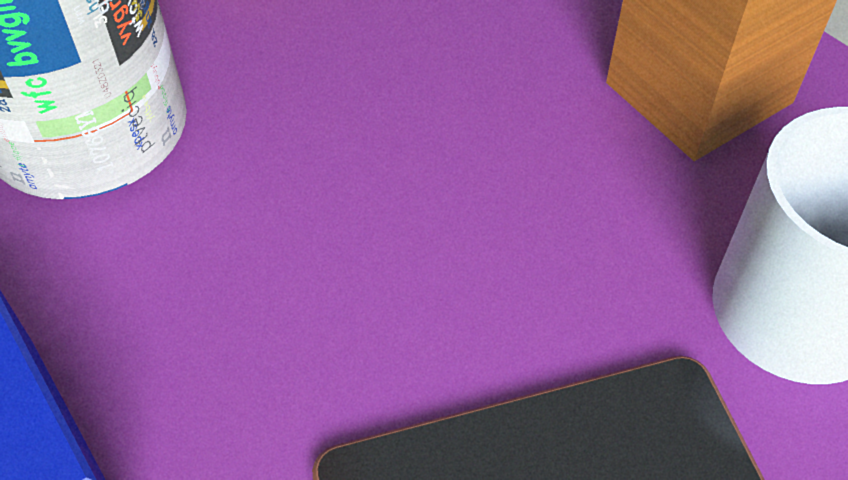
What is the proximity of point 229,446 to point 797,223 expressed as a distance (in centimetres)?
20.6

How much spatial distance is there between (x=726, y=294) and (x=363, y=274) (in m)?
0.139

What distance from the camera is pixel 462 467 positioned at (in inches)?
13.33

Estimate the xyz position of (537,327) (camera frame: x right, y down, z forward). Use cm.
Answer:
(4.3, 3.3, 38.1)

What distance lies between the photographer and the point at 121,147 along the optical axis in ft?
1.307

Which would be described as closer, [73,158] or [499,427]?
[499,427]

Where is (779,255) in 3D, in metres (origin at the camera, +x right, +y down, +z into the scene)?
(0.117, 0.005, 0.328)

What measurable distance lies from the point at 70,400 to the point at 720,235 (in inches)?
10.26

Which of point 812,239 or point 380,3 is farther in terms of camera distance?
point 380,3

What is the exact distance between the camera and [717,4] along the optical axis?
371 mm

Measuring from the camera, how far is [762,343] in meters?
0.361

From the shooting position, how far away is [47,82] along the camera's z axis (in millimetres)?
359

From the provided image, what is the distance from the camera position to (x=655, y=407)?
35.2cm

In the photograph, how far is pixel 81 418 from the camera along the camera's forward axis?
14.11 inches

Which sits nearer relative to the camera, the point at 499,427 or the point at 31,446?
the point at 31,446

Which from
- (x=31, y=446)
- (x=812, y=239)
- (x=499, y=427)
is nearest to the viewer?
(x=31, y=446)

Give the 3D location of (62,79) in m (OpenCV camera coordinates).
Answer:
(-0.131, -0.058, 0.360)

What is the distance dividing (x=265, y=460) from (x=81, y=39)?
0.531 feet

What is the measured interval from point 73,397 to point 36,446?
78 millimetres

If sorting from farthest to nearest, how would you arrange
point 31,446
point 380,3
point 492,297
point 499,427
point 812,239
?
point 380,3, point 492,297, point 499,427, point 812,239, point 31,446

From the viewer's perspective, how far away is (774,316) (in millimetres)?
347

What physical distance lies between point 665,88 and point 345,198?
0.143 meters

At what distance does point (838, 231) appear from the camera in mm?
389
